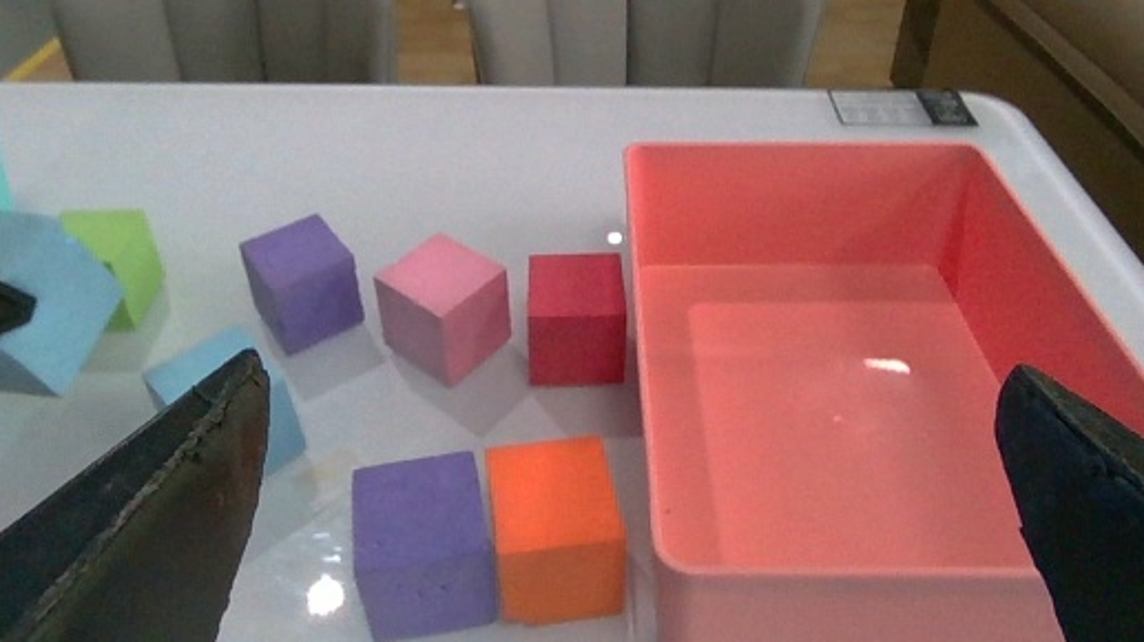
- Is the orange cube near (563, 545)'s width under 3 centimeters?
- no
